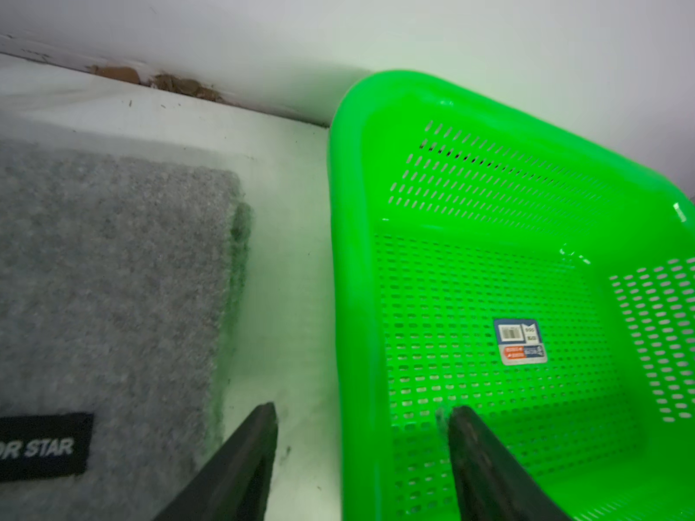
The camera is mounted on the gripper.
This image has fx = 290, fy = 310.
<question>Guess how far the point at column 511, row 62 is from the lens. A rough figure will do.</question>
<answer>The camera is 0.21 m from the point at column 511, row 62.</answer>
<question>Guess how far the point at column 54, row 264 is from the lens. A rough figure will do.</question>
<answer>The camera is 0.12 m from the point at column 54, row 264.</answer>
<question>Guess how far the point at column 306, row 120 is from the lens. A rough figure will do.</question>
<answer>The camera is 0.25 m from the point at column 306, row 120.</answer>
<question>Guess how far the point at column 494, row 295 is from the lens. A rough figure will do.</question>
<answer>The camera is 0.25 m from the point at column 494, row 295.</answer>
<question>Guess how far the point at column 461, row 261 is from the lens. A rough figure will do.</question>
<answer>The camera is 0.25 m from the point at column 461, row 261.</answer>
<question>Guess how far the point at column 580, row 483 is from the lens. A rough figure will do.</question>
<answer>The camera is 0.21 m from the point at column 580, row 483.</answer>
